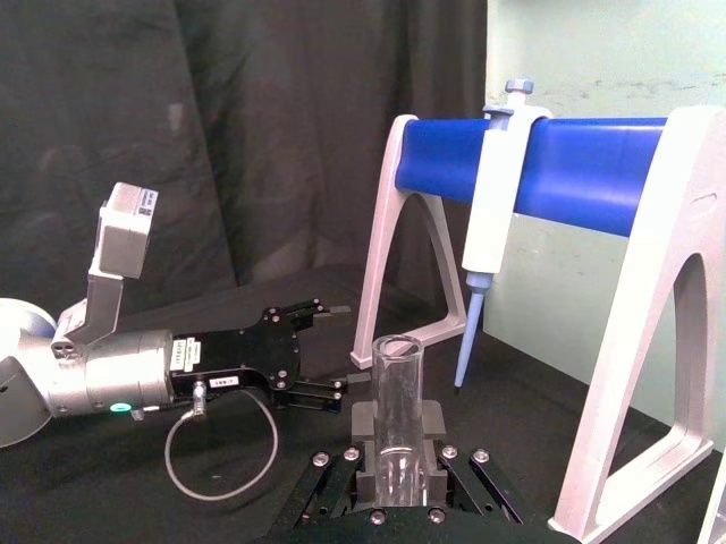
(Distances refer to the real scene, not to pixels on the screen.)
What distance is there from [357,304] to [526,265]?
0.37 m

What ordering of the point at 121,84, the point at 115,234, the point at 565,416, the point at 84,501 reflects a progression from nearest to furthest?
the point at 115,234
the point at 84,501
the point at 565,416
the point at 121,84

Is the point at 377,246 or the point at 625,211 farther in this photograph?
the point at 377,246

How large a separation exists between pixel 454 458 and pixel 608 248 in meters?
0.69

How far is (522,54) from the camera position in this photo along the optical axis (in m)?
0.75

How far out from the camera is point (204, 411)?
1.043 ft

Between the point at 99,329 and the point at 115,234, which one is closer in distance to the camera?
the point at 115,234

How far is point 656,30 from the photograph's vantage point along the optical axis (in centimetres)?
58.0

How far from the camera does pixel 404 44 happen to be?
0.76 metres

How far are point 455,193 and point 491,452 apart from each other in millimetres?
231

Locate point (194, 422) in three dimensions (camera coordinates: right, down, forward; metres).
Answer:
(-0.168, 0.150, 0.445)

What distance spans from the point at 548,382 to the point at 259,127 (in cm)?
56.3

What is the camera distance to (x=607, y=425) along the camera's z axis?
0.27 meters

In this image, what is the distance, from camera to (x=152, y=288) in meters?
0.71

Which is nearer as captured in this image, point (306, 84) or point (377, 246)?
point (377, 246)

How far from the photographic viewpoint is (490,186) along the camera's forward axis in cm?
31.7

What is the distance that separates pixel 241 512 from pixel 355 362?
0.22 m

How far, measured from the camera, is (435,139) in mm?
416

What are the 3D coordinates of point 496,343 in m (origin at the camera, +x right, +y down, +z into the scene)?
(0.165, 0.088, 0.549)

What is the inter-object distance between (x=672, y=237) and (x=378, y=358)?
194mm

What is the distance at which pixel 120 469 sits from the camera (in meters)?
0.39

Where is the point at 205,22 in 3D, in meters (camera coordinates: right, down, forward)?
(-0.224, -0.359, 0.633)

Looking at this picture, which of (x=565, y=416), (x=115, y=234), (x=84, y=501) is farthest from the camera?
(x=565, y=416)
